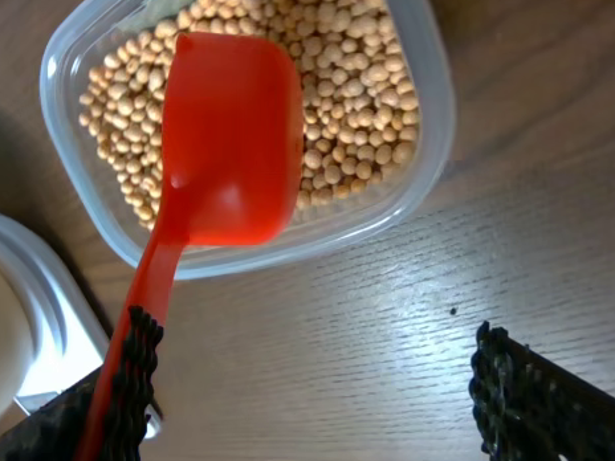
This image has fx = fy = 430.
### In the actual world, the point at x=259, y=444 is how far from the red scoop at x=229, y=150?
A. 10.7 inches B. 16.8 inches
A.

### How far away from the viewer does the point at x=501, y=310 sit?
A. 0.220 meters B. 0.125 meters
A.

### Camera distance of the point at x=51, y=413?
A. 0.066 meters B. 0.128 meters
A.

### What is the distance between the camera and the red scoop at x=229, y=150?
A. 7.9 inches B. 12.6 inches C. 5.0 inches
C.

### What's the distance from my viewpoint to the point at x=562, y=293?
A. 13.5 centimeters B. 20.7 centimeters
B.

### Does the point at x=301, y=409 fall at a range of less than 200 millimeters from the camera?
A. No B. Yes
A.

